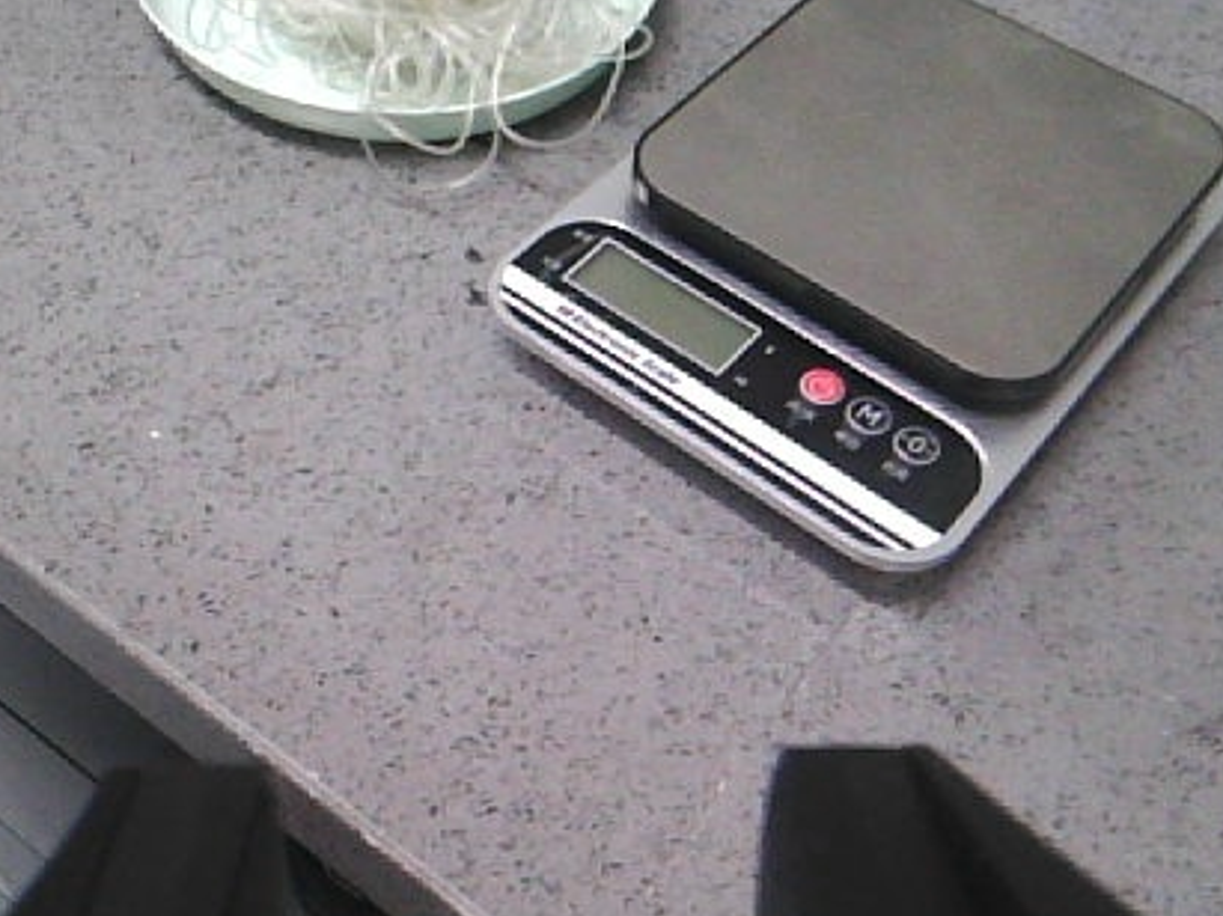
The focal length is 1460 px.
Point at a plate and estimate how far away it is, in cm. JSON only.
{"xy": [254, 66], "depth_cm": 48.0}
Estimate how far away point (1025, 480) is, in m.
0.41
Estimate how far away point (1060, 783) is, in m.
0.35
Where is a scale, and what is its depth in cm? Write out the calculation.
Pixel: (870, 260)
Endpoints: (694, 94), (1078, 400)
Size in the image = √((1078 - 694)² + (400 - 94)²) = 491 px
True size ≈ 14.1 cm
Depth = focal length · true size / size in the image = 1460 · 14.1 / 491 = 41.9 cm
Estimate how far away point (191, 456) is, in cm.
39.6
